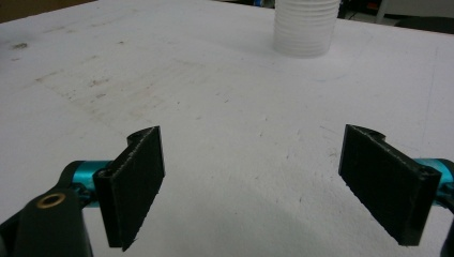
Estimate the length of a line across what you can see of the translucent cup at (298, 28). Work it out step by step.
Actual span ~ 6.5 cm
Endpoints: (274, 28), (333, 28)
Span in pixels = 333 - 274 = 59 px
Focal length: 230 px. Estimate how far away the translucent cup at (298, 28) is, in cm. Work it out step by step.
Depth = focal length * actual span / span in pixels = 230 * 6.5 / 59 = 25.3 cm
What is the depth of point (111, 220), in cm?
6.5
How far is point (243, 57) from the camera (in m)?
0.278
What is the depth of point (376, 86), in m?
0.218
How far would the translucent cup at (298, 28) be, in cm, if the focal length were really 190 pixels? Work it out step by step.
Depth = focal length * actual span / span in pixels = 190 * 6.5 / 59 = 20.9 cm
